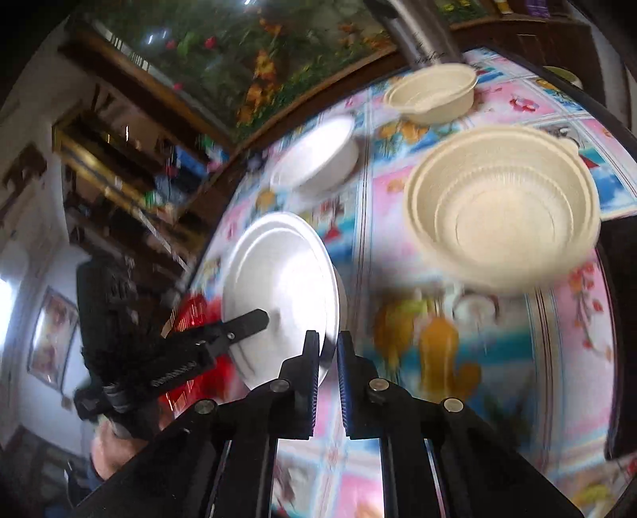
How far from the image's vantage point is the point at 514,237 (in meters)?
0.142

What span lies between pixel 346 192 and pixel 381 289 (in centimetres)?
15.7

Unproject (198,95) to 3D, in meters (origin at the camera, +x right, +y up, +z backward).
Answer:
(-0.811, 1.148, -1.111)

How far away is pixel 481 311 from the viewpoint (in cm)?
13.9

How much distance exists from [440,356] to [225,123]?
1.735 meters

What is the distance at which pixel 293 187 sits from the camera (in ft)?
1.025

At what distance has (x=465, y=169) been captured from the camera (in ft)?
0.577

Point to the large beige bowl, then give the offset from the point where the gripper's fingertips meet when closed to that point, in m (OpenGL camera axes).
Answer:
(506, 207), offset (0.150, 0.090, -0.026)

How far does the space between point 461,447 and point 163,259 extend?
159.09 inches

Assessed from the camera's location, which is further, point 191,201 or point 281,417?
point 191,201

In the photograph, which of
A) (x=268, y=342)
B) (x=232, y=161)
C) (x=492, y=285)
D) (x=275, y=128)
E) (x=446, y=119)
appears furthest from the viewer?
(x=232, y=161)

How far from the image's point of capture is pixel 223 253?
1.584 ft

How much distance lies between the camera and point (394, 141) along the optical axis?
0.297m

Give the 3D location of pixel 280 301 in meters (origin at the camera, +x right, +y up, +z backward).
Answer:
(-0.036, -0.023, -0.204)

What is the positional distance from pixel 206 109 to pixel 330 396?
1754 millimetres

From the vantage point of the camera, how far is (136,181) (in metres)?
1.700

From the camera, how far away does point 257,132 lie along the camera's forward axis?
50.75 inches

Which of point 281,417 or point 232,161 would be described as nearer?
point 281,417
